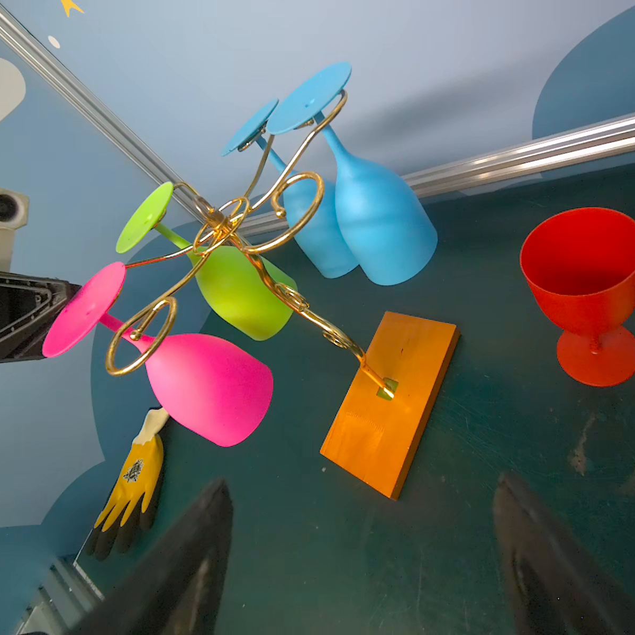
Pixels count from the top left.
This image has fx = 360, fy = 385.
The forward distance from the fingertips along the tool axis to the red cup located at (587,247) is 0.240m.
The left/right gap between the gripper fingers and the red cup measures 0.204m to the right.
